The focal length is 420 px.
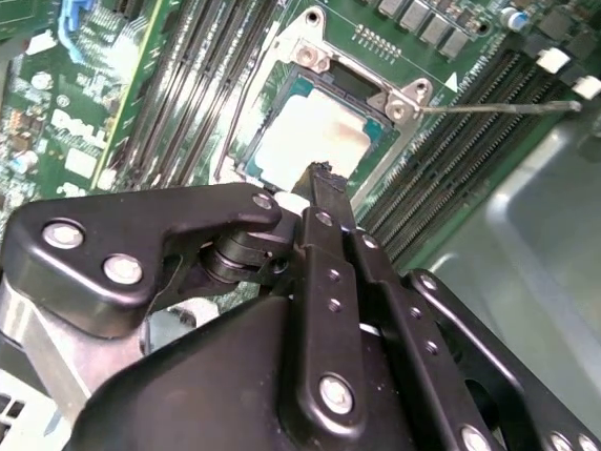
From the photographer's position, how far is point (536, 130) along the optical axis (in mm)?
192

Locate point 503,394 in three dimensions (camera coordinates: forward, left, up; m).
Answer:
(0.100, -0.048, -0.040)

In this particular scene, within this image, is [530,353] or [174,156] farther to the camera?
[174,156]

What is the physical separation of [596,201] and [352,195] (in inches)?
3.97

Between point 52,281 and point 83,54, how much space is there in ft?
0.48

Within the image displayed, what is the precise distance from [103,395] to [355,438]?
0.04 metres

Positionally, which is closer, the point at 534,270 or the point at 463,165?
the point at 534,270

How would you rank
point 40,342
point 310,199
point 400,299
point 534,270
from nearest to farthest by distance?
point 40,342 → point 400,299 → point 310,199 → point 534,270

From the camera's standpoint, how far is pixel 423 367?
81mm

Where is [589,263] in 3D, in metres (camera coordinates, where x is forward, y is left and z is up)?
(0.153, -0.105, -0.014)

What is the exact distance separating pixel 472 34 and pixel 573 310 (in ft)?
0.37

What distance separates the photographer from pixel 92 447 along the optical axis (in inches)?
1.93

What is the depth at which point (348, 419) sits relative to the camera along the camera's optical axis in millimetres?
63

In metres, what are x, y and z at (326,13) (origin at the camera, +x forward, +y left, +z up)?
(0.166, -0.010, 0.086)

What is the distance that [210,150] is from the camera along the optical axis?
19.8 centimetres

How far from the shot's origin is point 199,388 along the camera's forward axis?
62mm

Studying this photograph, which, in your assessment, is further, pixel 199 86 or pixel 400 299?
pixel 199 86

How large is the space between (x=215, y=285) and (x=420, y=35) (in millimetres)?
129

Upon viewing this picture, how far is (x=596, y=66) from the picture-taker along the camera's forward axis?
176 millimetres

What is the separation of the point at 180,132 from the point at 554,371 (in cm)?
17.7

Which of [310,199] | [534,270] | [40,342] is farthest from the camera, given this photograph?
[534,270]

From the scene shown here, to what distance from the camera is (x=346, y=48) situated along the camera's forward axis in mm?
173

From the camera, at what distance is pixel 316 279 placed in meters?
0.09
